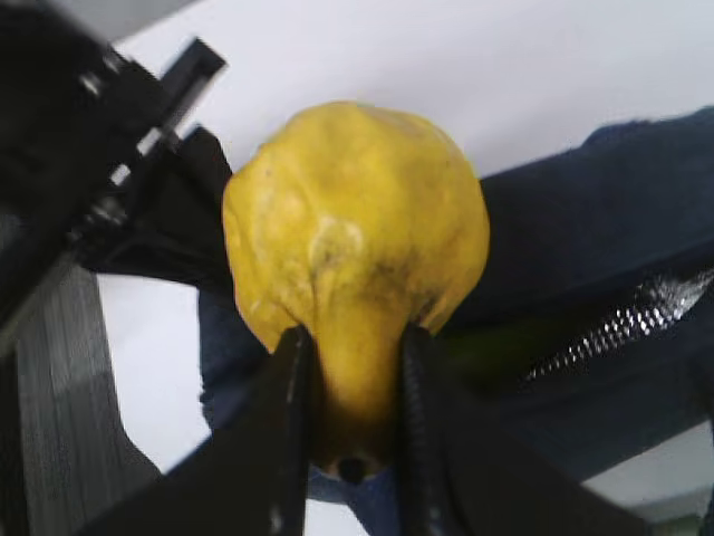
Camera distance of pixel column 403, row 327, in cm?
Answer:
10.9 cm
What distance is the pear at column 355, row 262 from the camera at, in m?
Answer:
0.105 m
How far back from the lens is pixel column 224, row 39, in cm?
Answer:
61.5 cm
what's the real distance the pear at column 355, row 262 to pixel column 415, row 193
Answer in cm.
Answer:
2.2 cm
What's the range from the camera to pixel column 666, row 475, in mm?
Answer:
307 mm
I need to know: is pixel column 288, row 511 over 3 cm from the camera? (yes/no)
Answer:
Yes
